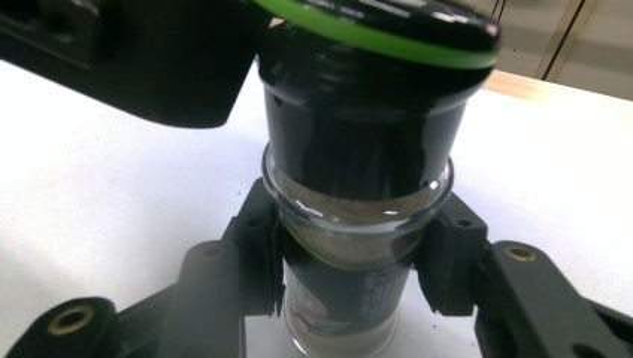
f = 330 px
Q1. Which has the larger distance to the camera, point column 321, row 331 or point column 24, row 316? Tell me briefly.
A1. That would be point column 24, row 316.

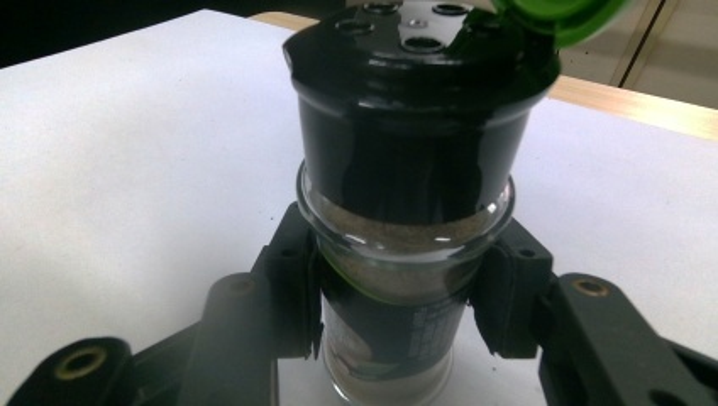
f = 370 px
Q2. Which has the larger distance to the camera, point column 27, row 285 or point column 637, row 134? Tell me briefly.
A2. That would be point column 637, row 134.

